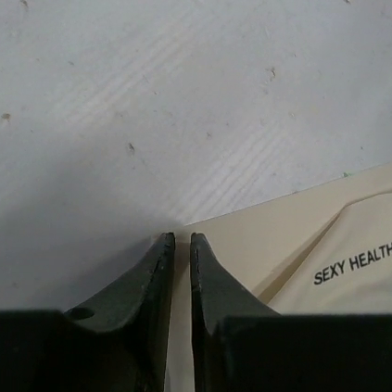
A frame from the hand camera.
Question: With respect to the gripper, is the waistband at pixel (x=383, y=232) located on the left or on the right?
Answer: Right.

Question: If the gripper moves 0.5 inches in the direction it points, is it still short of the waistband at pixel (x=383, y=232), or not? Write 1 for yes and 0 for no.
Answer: 1

